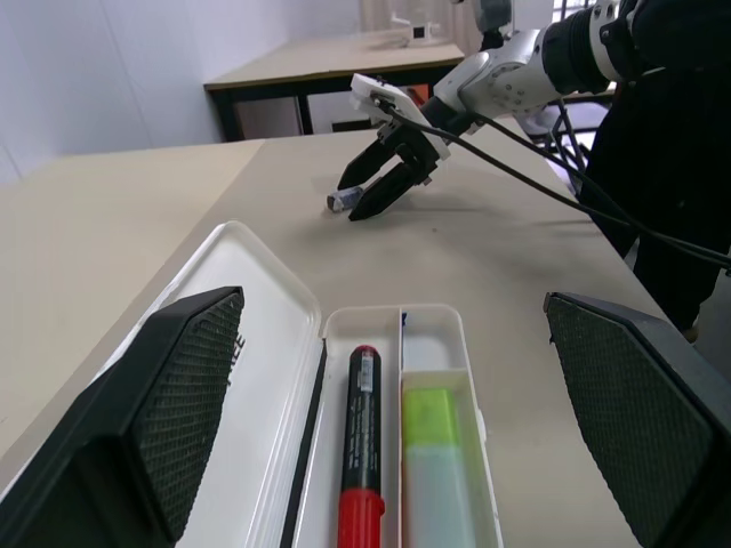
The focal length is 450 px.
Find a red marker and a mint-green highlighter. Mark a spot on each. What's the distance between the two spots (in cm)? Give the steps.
Red marker: at (361, 502), depth ≈ 18.8 cm
Mint-green highlighter: at (438, 514), depth ≈ 19.2 cm
Difference in the image plane ≈ 3.4 cm
Depth difference = 19.2 - 18.8 = 0.4 cm
Straight-line distance = √(difference in the image plane² + depth difference²) = √(3.4² + 0.4²) = 3.4 cm
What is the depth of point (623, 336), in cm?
7.2
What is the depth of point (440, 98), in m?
0.414
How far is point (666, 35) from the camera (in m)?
0.275
